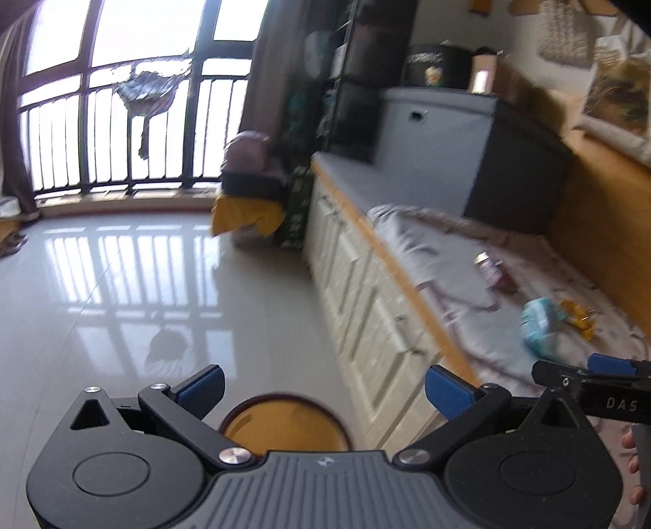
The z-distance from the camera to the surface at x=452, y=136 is 695 millimetres.
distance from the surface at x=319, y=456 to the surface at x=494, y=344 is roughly 360 millimetres
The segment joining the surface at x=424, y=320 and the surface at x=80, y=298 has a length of 1342 millimetres.
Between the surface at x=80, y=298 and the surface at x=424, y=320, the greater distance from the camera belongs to the surface at x=80, y=298.
